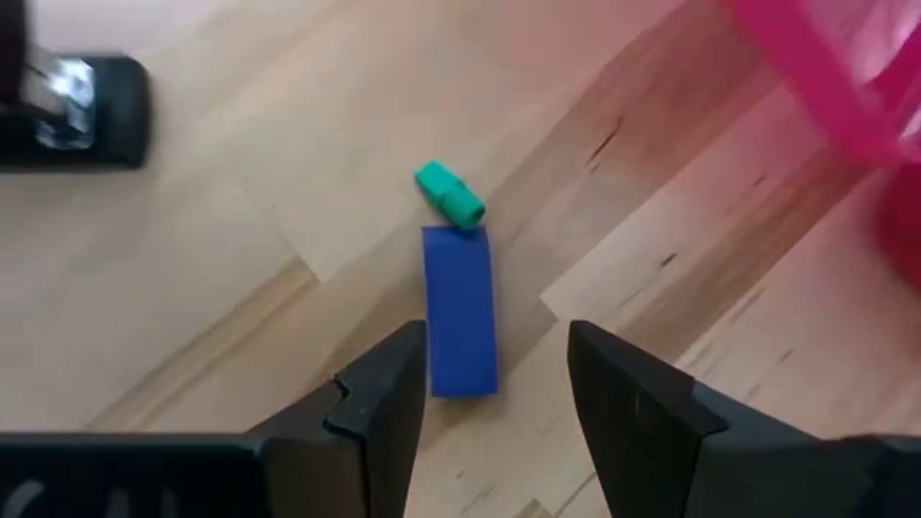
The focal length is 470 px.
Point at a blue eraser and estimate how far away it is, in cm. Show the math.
Position in the image: (455, 249)
Edges: (455, 227), (465, 396)
Size in pixels = √((465 - 455)² + (396 - 227)²) = 169 px
Actual size ≈ 5.1 cm
Distance = focal length × actual size / size in pixels = 470 × 5.1 / 169 = 14.2 cm
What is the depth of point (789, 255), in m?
0.16
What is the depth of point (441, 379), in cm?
13.6
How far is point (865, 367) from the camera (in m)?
0.16
